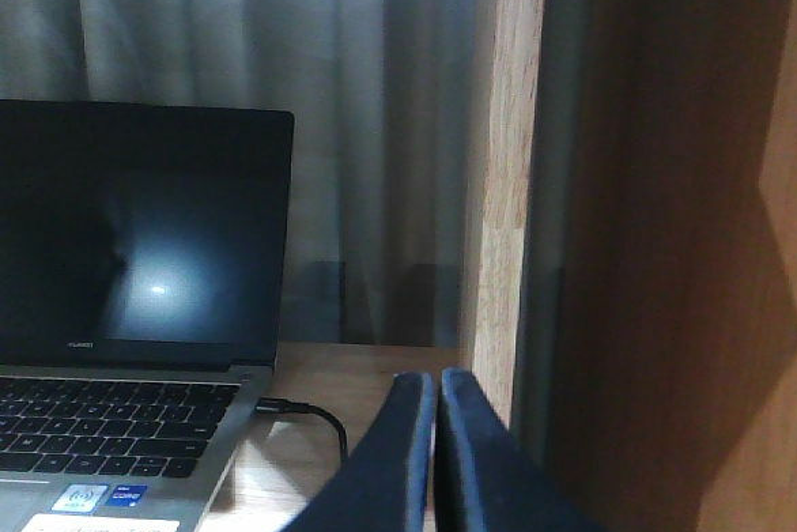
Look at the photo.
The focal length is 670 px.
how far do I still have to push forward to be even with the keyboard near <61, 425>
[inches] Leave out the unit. 10.8
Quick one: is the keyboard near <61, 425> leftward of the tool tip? Yes.
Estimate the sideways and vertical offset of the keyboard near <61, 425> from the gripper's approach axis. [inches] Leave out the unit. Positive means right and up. [-9.5, -7.7]
